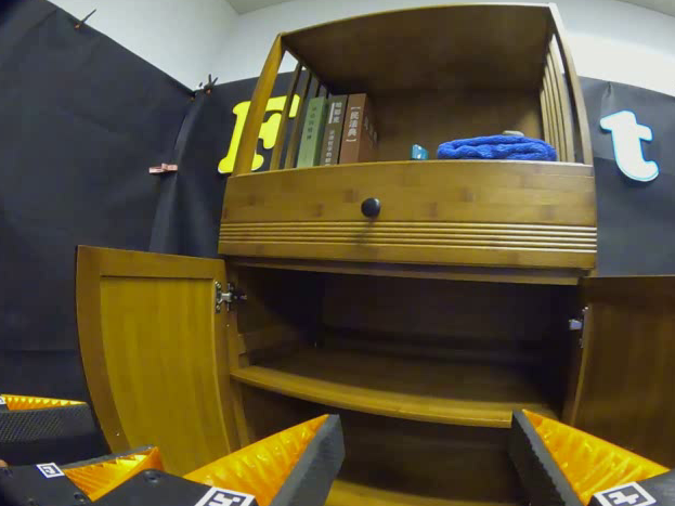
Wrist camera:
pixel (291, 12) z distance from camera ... 124.7 cm
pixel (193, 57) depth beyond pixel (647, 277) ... 101.6 cm
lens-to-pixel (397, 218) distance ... 42.0 cm
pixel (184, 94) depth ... 115.2 cm
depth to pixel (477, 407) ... 41.5 cm
